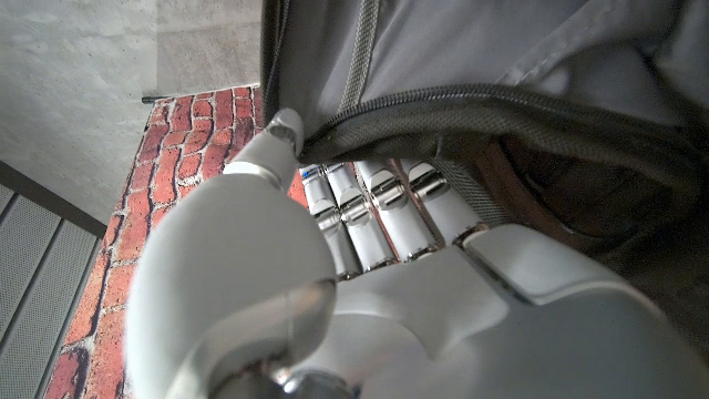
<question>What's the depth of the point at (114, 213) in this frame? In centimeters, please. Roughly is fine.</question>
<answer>64 cm.</answer>
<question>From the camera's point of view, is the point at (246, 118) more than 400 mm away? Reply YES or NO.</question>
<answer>YES.</answer>
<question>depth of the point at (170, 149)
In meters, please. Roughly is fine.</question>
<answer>0.73 m.</answer>
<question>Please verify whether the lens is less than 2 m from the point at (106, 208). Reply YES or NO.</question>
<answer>YES.</answer>
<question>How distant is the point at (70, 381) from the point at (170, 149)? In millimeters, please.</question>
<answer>532 mm.</answer>
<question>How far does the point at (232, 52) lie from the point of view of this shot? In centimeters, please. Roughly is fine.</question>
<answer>84 cm.</answer>
